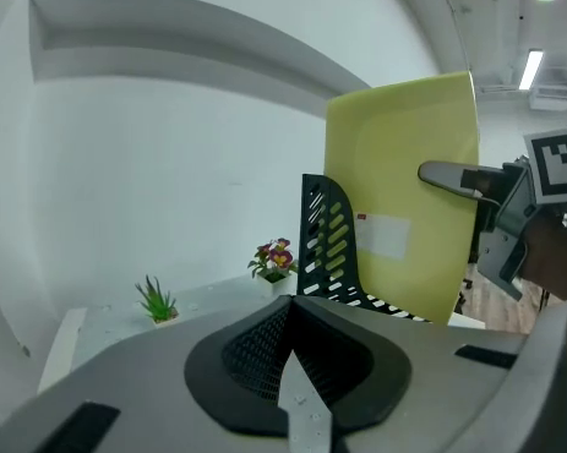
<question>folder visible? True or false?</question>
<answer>True.</answer>
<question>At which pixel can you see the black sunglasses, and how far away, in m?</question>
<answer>I don't see the black sunglasses anywhere in the frame.</answer>
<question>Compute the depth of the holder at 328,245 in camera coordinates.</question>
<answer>0.29 m.</answer>
